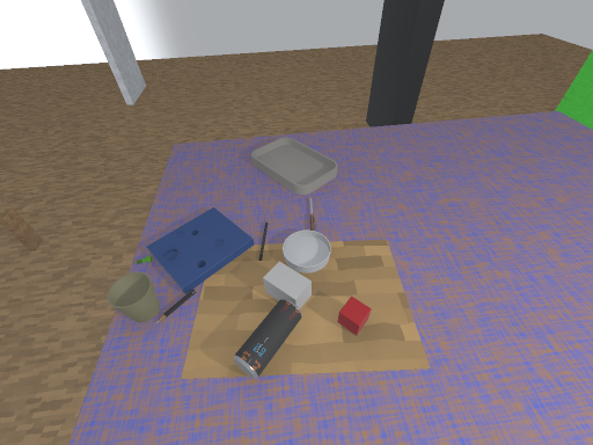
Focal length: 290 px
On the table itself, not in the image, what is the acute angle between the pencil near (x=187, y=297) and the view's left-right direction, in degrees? 51
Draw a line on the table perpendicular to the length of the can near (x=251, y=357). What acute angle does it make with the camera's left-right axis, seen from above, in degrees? 37
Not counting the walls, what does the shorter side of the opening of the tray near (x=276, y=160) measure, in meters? 0.16
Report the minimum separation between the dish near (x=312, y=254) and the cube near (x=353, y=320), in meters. 0.10
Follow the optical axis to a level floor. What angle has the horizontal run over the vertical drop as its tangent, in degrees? 45
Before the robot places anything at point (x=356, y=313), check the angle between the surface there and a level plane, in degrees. 1
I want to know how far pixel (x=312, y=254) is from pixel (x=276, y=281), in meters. 0.13
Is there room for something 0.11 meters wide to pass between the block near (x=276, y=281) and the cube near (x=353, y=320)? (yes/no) No.
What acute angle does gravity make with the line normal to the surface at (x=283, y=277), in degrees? 0
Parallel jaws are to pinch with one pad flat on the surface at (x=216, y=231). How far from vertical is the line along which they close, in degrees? 0
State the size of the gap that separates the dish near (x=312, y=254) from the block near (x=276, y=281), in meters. 0.03
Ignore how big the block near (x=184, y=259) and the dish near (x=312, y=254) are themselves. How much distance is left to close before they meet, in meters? 0.08
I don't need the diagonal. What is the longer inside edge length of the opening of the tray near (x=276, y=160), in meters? 0.25
